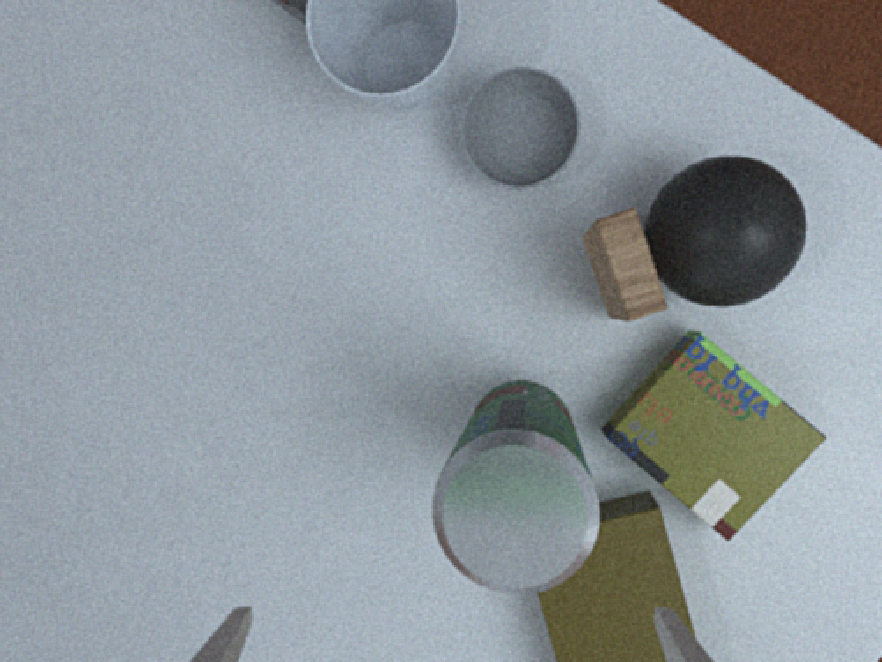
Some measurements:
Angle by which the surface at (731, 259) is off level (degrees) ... 26 deg
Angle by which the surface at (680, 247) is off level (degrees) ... 48 deg
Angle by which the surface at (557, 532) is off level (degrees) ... 0 deg
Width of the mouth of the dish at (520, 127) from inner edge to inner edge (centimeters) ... 5.5 centimetres
